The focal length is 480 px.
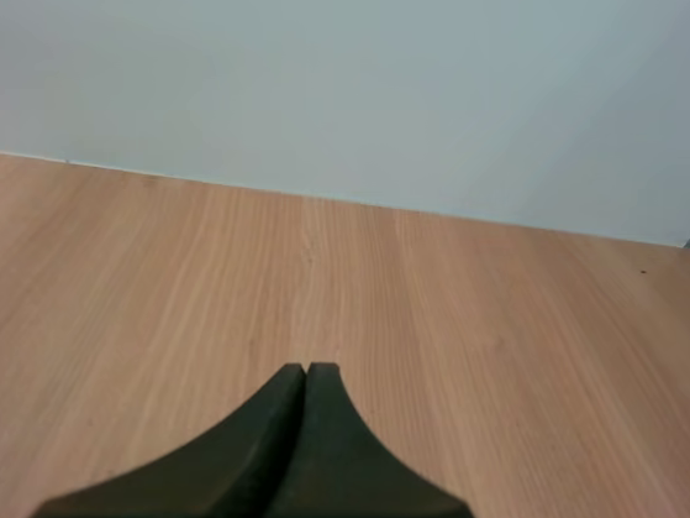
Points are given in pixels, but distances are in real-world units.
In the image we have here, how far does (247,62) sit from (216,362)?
23.0 cm

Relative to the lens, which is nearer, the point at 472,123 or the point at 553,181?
the point at 472,123

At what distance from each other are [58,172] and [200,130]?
0.121m

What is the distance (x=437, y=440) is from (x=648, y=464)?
12.8 centimetres

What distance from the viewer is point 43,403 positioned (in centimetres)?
23.8

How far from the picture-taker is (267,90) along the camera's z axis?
38.2cm

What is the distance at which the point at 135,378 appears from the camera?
0.258m

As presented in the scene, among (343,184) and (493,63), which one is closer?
(493,63)

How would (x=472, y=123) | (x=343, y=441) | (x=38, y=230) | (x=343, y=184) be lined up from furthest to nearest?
1. (x=343, y=184)
2. (x=472, y=123)
3. (x=38, y=230)
4. (x=343, y=441)

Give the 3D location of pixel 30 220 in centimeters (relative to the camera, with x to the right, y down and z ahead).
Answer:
(-22.4, -2.7, 34.7)

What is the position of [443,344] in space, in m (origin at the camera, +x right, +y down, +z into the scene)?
(0.066, 0.057, 0.319)

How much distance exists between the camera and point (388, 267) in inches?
14.85

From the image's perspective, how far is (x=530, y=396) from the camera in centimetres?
29.6

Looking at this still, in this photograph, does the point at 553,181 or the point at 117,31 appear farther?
the point at 553,181

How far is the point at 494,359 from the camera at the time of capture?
1.038 feet

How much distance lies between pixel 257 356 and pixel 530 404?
168 mm

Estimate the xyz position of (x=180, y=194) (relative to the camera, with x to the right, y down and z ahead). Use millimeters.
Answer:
(-137, -54, 406)

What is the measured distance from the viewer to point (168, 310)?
0.300 m

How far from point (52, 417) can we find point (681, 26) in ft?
1.632

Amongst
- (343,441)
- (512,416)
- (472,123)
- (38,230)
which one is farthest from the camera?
(472,123)

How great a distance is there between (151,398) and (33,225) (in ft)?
0.584

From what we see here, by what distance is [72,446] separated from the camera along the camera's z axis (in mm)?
224

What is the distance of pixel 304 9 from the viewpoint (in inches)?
13.60
